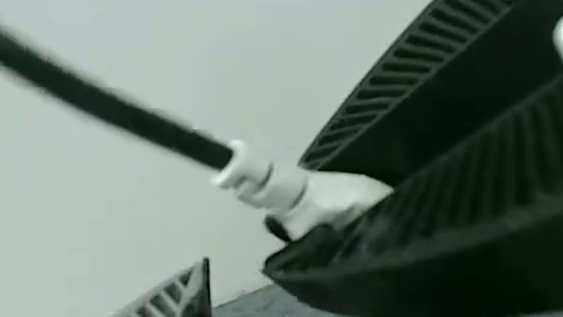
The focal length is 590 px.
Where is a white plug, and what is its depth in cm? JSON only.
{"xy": [304, 200], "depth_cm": 11.8}
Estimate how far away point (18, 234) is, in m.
0.483
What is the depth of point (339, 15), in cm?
58.8
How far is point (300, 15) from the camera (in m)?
0.568
